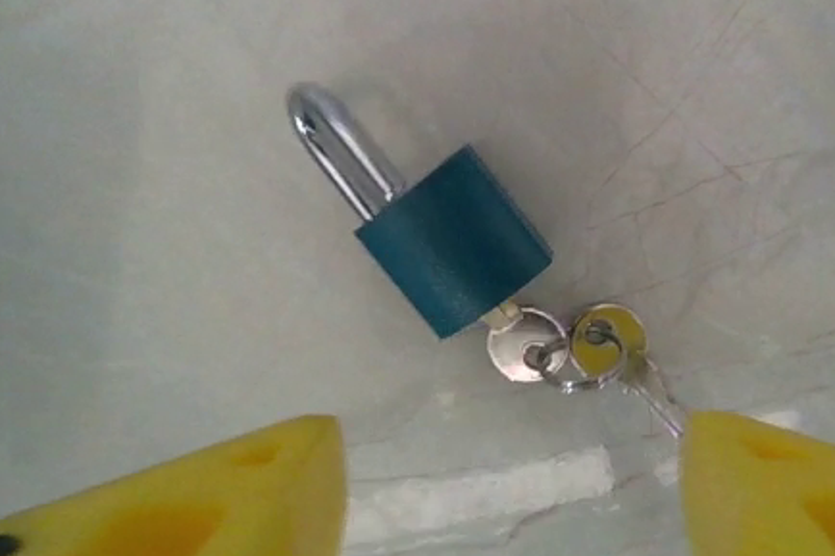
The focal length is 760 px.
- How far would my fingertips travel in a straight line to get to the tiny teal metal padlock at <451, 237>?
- 39 millimetres.
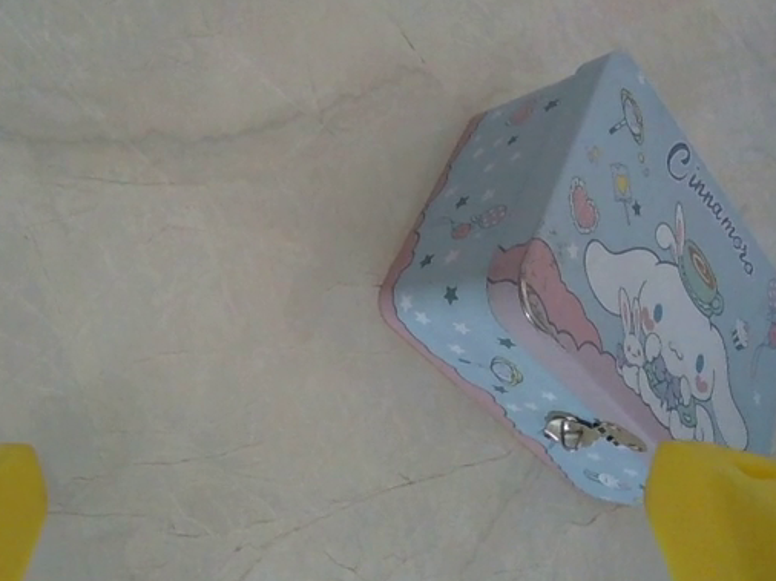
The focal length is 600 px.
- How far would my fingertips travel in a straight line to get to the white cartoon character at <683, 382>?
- 192 millimetres.
